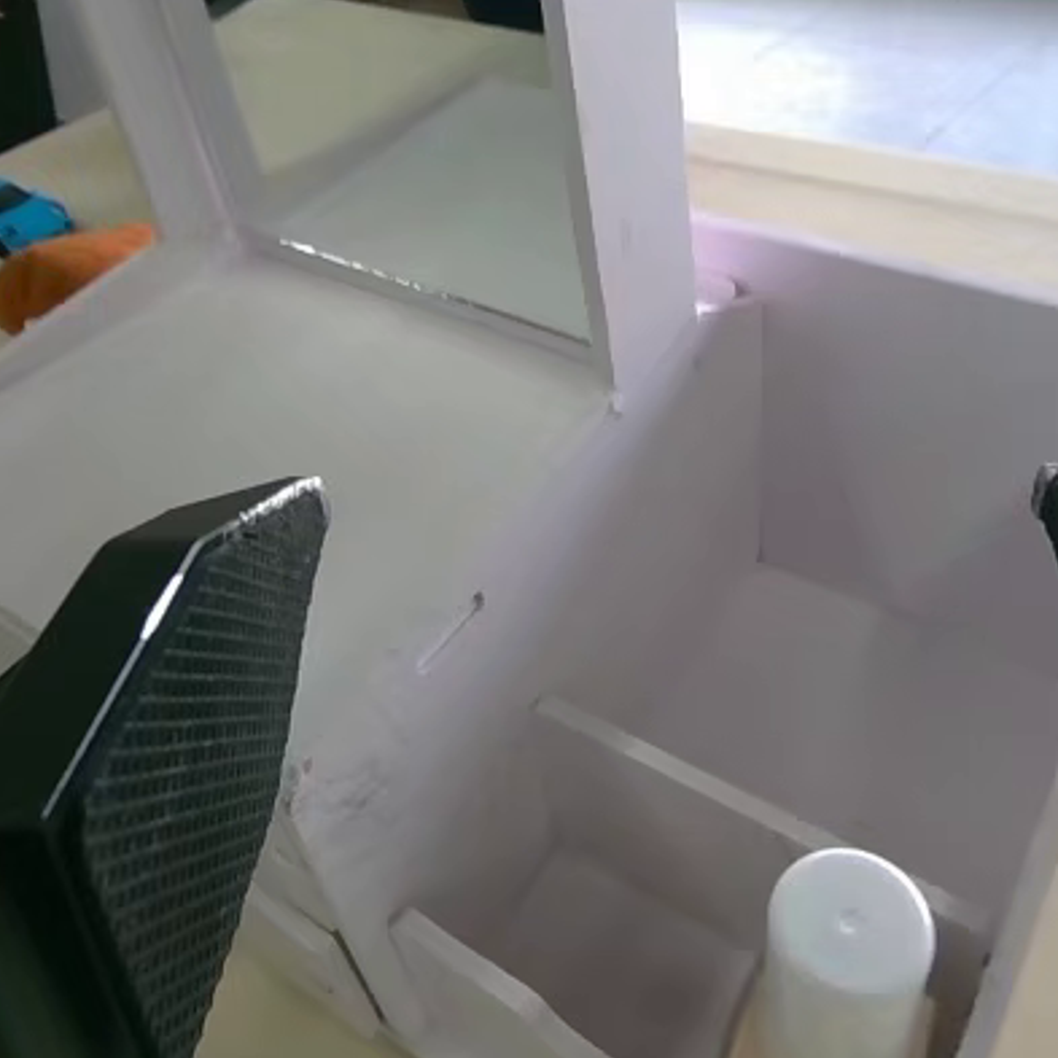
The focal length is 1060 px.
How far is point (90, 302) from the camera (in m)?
0.292
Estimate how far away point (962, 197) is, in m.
0.595
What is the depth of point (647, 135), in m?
0.223
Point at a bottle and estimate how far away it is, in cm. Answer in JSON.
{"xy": [835, 1010], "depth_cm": 15.7}
